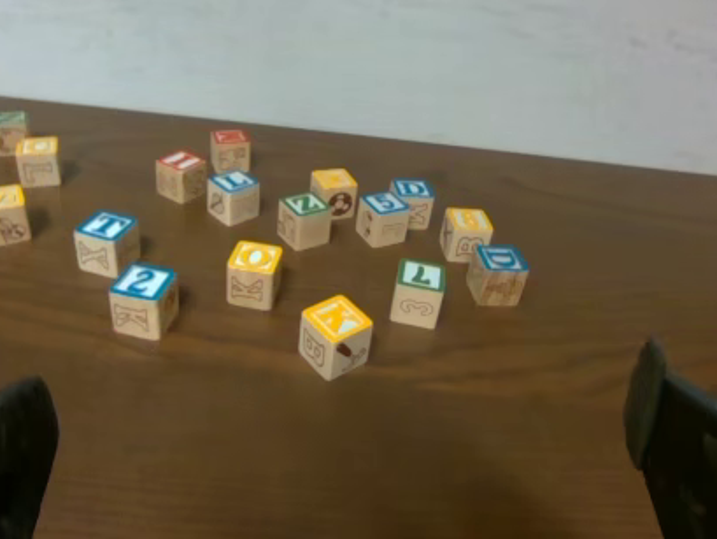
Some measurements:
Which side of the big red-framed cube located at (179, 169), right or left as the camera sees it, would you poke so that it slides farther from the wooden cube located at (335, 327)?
right
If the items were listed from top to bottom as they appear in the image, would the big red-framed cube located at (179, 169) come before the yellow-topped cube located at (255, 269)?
yes
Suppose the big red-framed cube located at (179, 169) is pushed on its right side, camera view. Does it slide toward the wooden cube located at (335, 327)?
no
